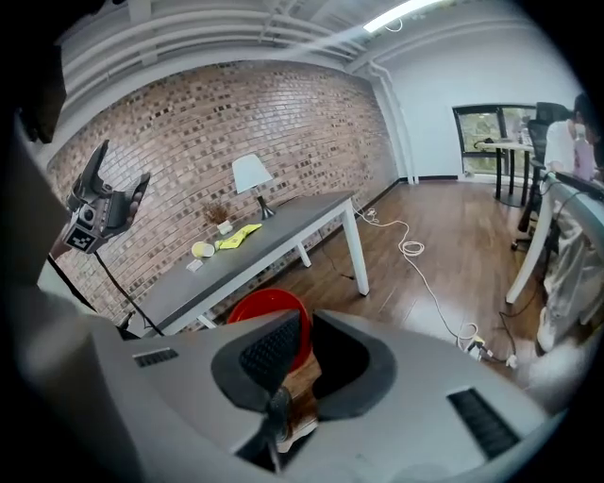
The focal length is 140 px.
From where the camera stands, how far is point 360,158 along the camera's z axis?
194.1cm

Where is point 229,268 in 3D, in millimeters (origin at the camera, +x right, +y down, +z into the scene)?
(-228, 90, 418)

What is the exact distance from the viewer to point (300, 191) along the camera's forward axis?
1488 mm

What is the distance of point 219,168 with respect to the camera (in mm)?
1033

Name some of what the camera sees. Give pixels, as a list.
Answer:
- bin (260, 304)

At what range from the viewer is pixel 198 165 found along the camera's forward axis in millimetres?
937

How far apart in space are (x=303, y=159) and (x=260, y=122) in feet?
1.917

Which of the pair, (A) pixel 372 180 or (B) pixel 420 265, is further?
(A) pixel 372 180

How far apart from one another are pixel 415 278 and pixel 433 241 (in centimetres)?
50.4

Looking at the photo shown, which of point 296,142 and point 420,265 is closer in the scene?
point 420,265

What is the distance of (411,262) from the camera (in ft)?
3.308

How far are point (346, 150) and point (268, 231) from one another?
1.854 metres

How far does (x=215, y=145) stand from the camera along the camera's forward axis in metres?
0.969

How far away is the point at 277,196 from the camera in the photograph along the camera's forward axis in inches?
53.83

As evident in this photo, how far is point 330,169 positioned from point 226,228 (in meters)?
1.407

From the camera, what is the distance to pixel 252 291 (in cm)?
139.2

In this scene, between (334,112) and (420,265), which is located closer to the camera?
(420,265)

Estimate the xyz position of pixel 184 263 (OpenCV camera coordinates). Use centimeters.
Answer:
(-74.4, 15.1, 74.7)
